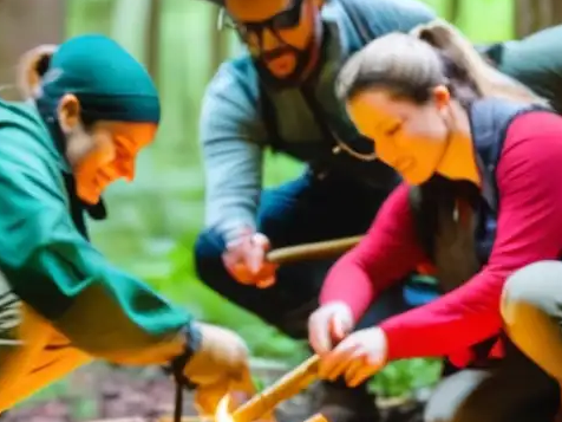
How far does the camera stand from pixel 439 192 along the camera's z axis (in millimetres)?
3918

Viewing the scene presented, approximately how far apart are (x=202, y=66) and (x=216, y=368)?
54.3 feet

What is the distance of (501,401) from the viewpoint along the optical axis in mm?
4005

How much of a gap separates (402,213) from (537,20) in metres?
1.95

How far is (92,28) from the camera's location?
675 inches

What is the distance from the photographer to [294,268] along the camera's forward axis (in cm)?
482

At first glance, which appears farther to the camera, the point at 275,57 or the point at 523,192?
the point at 275,57

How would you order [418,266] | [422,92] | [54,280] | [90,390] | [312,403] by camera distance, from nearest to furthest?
[54,280] → [422,92] → [418,266] → [312,403] → [90,390]

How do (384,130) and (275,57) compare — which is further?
(275,57)

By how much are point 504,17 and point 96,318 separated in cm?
1486

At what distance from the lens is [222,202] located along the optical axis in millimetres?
4476

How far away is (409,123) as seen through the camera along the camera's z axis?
138 inches

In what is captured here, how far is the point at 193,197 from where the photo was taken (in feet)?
32.2

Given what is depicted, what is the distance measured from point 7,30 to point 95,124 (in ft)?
11.2

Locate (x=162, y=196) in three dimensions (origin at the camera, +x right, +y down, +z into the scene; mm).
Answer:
(-945, -113, 9448)

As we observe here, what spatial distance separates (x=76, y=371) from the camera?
6.23 metres

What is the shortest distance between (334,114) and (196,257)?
82 cm

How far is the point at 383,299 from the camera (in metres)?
4.65

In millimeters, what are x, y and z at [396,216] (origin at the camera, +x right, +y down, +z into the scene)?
(390, 20, 4062)

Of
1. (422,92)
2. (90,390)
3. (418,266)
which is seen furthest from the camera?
(90,390)

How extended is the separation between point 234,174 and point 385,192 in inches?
27.0

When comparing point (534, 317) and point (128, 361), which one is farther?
point (534, 317)

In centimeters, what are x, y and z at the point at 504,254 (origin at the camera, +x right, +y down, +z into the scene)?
(66, 13, 356)
